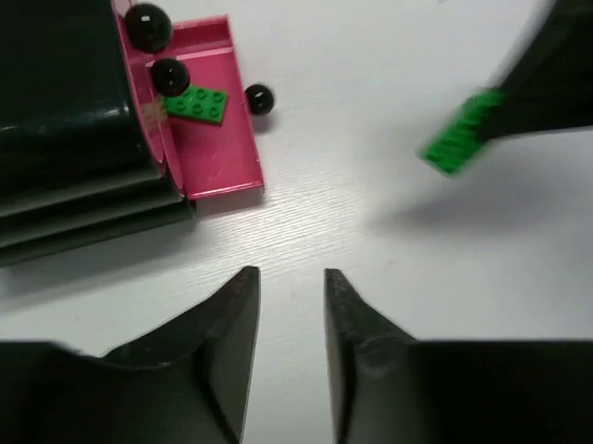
Would you say the green brick located at (199, 103) is left or right of the gripper? Use a full sentence.
With the gripper as reference, the green brick located at (199, 103) sits to the left.
How much farther forward along the gripper's pointing direction is the green brick located at (199, 103) than the fingertips, in millimeters? Use a full sentence.
Along where the gripper points, the separation between its tips and the green brick located at (199, 103) is 257 millimeters.
